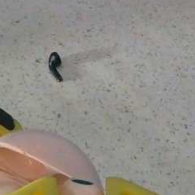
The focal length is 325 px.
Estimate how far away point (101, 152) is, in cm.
29.6
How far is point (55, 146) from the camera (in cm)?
11.6
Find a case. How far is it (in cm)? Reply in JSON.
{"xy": [31, 159], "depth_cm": 11.1}
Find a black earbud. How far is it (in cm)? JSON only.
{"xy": [56, 67], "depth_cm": 34.9}
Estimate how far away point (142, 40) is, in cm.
37.8
